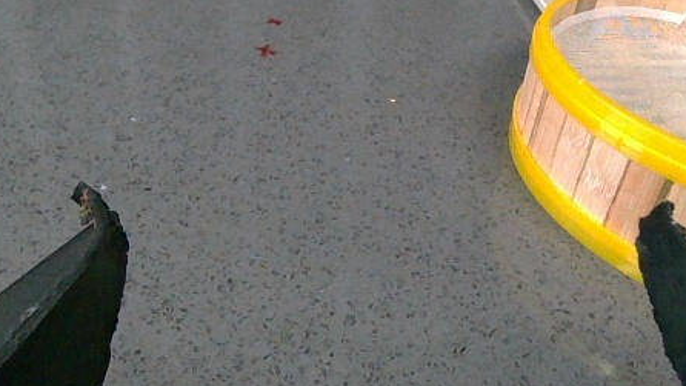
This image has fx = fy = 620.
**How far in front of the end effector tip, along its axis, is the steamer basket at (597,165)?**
5.0 inches

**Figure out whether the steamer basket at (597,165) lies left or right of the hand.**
right

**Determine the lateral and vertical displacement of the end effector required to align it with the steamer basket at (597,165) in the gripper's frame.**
4.1 inches right / 3.0 inches down

